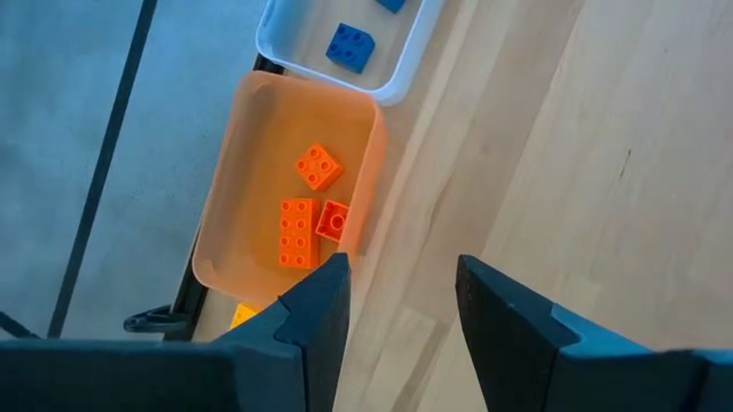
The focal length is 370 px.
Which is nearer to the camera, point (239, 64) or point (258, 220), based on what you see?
point (258, 220)

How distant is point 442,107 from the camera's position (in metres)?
0.329

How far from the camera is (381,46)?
343 mm

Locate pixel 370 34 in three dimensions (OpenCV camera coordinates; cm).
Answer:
(0.1, -16.3, 34.3)

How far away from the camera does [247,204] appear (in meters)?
0.374

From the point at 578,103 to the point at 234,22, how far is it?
136.8 centimetres

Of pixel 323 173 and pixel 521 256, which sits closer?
pixel 521 256

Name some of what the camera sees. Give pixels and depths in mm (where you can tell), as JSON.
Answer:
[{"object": "orange plastic tub", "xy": [235, 188], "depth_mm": 358}, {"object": "clear plastic tub", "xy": [394, 69]}]

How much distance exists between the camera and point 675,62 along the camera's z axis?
27.8cm

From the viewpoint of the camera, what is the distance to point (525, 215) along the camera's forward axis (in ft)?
1.003

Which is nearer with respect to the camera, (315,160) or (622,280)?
(622,280)

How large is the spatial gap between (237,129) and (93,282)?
1.557m

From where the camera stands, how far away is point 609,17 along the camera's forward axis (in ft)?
0.957

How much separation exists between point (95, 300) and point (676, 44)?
1.854m

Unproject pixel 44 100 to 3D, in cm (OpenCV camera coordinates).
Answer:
(-142.7, -48.5, 160.7)

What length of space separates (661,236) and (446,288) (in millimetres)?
168

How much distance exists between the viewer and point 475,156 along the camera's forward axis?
319mm

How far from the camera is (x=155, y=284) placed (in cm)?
138.7
